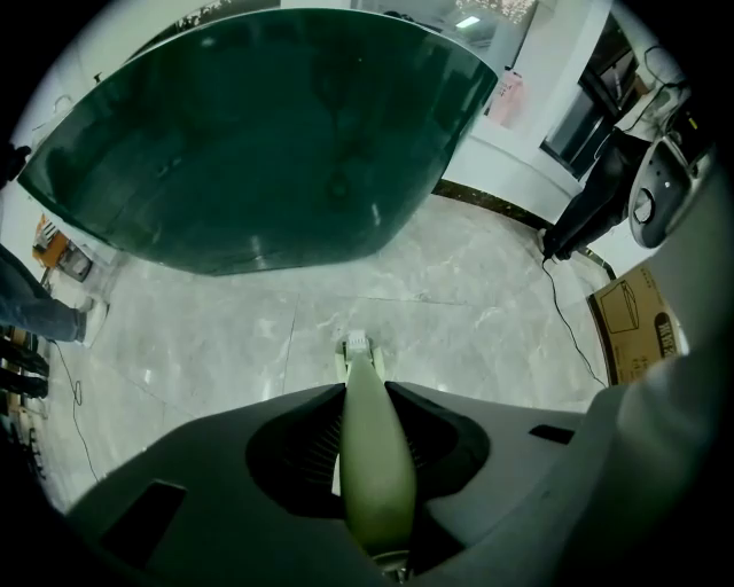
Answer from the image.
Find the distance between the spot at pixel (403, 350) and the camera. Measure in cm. 45.1 centimeters
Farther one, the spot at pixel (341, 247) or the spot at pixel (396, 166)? The spot at pixel (341, 247)
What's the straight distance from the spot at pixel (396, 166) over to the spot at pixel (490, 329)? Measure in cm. 55.8 centimeters
